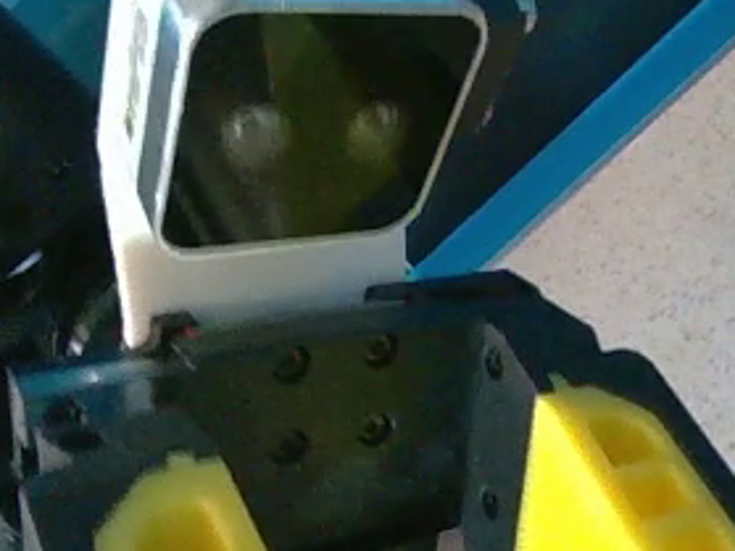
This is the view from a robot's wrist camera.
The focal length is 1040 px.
(1) What distance separates the point at (623, 523) from the camera?
Solution: Approximately 14.5 cm.
(2) the point at (683, 280) vs the point at (217, 299), which is further away
Solution: The point at (683, 280) is the more distant one.
(3) Given the point at (443, 270) and the point at (370, 80), return the one closer to the camera.
Solution: That would be the point at (370, 80).
